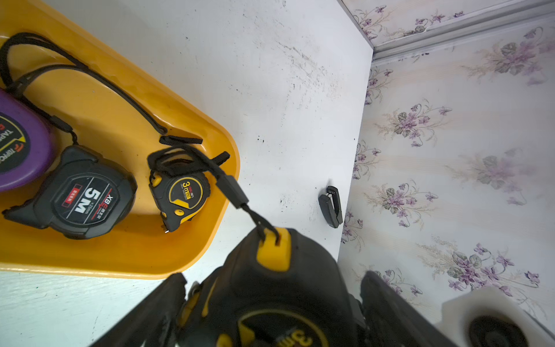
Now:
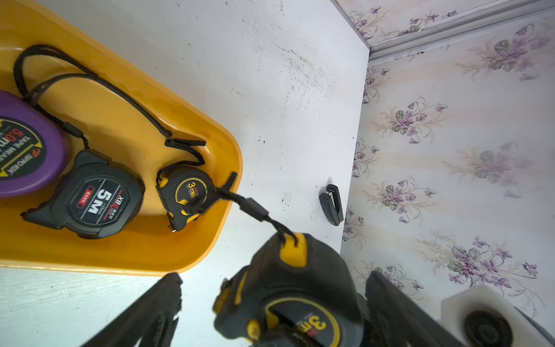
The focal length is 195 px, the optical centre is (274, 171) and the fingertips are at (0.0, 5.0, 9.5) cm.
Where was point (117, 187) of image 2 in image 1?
[106, 186]
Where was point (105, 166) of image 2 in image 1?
[94, 163]
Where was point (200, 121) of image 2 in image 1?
[196, 118]
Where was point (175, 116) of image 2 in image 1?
[170, 112]
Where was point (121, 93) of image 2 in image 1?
[113, 86]
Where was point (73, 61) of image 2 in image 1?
[62, 51]
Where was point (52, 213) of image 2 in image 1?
[35, 212]
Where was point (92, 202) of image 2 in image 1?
[79, 201]
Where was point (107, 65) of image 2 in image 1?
[98, 57]
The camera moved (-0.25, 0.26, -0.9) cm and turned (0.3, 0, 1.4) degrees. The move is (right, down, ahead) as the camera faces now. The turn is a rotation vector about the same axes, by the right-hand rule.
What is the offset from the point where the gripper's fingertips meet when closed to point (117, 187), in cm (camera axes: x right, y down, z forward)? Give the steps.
Same point in image 1: (106, 186)
Lens distortion: small
With the camera's turn undone = (106, 186) rotated by (-0.3, 0, -1.4) degrees = (106, 191)
Disparity in x = 106 - 117 = -11 px
Pixels from centre = 106 - 274 = -168 px
Depth = (focal length × move right - pixels from centre × move ahead) / disparity = (195 × (-0.25) - (-168) × (-0.9)) / (-11) = (-48.75 - 151.2) / (-11) = -199.95 / (-11) = 18.2 cm
Right of the camera = (x - centre x) × depth / focal length = (117 - 274) × 18.2 / 195 = -14.7 cm
Down from the camera = (y - centre y) × depth / focal length = (187 - 171) × 18.2 / 195 = 1.5 cm
Offset = (right, down, depth) - fingertips = (-14.7, 1.5, 18.2) - (0.0, 5.0, 9.5) = (-14.7, -3.5, 8.7) cm
Between the fingers? no
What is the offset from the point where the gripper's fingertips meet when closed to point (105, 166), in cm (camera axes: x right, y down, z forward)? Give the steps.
Same point in image 1: (94, 163)
Lens distortion: small
With the camera's turn undone = (94, 163) rotated by (-0.3, 0, -1.4) degrees = (94, 168)
Disparity in x = 94 - 105 = -11 px
Pixels from centre = 94 - 274 = -180 px
Depth = (focal length × move right - pixels from centre × move ahead) / disparity = (195 × (-0.25) - (-180) × (-0.9)) / (-11) = (-48.75 - 162) / (-11) = -210.75 / (-11) = 19.2 cm
Right of the camera = (x - centre x) × depth / focal length = (105 - 274) × 19.2 / 195 = -16.6 cm
Down from the camera = (y - centre y) × depth / focal length = (166 - 171) × 19.2 / 195 = -0.5 cm
Offset = (right, down, depth) - fingertips = (-16.6, -0.5, 19.2) - (0.0, 5.0, 9.5) = (-16.6, -5.5, 9.7) cm
Between the fingers? no
